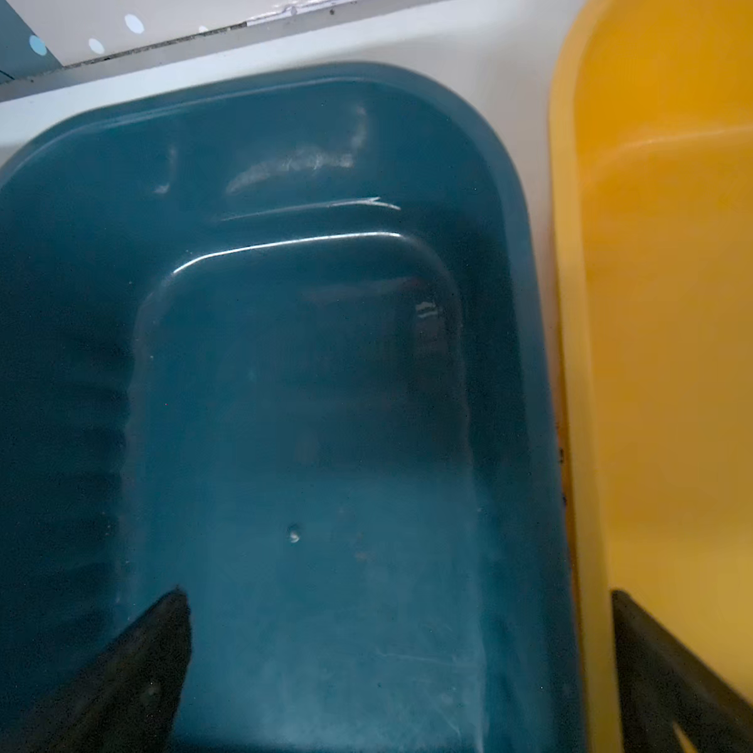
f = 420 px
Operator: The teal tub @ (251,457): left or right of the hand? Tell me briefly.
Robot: The lateral correction needed for the teal tub @ (251,457) is to the left.
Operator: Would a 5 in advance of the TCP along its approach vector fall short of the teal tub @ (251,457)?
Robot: No.
